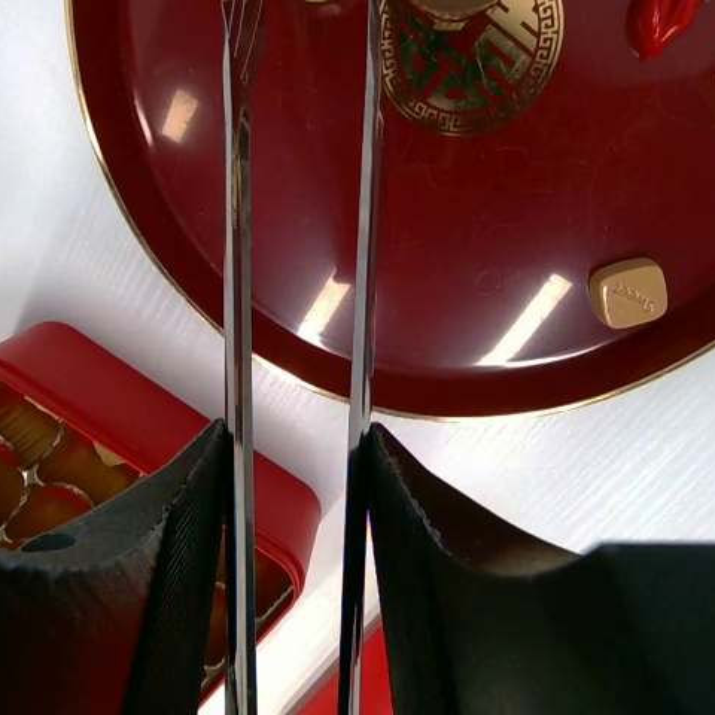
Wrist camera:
- Suppose the picture is rotated 180 degrees. Which side of the gripper would the glossy round-cornered red lid @ (548, 155) then be on, left or right?
= left
- Which side of the frame, left or right, holds the glossy round-cornered red lid @ (548, 155)?
= right
